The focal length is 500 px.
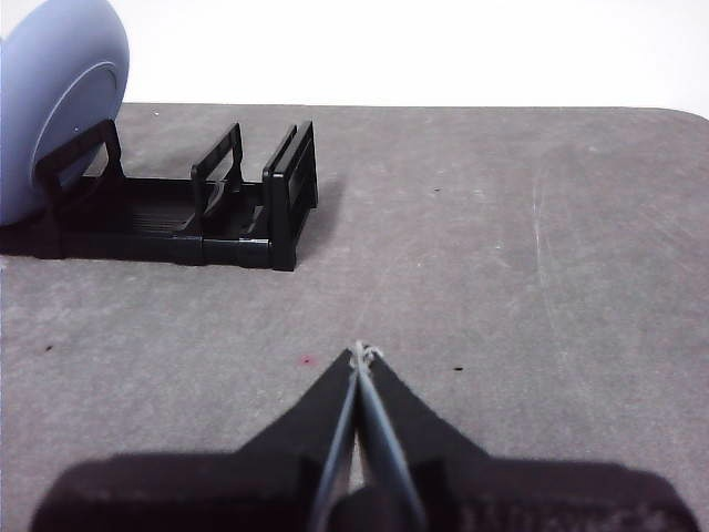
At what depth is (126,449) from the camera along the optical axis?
0.247 m

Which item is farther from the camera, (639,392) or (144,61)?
(144,61)

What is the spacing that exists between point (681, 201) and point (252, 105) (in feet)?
1.844

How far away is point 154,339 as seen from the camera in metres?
0.313

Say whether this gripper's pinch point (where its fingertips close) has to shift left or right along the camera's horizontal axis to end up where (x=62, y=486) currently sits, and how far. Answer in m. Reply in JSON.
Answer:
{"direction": "left", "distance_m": 0.032}

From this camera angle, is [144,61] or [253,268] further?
[144,61]

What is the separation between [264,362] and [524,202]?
0.976ft

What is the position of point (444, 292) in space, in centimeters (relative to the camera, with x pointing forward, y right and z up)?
(35.4, 5.8, -2.0)

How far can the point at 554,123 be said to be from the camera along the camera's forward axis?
2.156 ft

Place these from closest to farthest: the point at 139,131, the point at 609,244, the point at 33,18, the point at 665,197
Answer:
the point at 33,18
the point at 609,244
the point at 665,197
the point at 139,131

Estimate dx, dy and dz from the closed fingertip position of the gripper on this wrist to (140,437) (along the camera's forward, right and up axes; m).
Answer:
(0.119, -0.112, -0.061)

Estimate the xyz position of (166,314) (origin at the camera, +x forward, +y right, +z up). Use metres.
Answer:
(0.335, -0.131, -0.033)

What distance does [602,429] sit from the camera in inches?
10.08

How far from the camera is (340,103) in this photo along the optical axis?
0.742 meters

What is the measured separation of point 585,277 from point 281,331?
222 mm

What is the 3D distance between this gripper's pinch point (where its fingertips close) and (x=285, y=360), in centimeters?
17.4

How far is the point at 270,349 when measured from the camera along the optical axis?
0.306 metres

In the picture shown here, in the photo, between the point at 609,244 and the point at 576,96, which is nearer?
the point at 609,244

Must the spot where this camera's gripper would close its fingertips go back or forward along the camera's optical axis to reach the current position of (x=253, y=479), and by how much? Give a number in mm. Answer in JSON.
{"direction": "back", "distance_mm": 80}

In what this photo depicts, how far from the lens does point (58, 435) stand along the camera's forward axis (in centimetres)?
25.4

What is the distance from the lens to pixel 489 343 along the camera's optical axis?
0.310m

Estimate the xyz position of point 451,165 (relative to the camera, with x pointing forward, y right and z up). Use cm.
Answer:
(54.6, 9.6, 10.8)

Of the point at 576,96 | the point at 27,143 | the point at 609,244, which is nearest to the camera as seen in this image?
the point at 27,143

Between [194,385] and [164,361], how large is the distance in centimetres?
2.9

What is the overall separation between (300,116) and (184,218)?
318mm

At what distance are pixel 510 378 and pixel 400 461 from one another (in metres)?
0.223

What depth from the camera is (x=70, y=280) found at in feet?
1.205
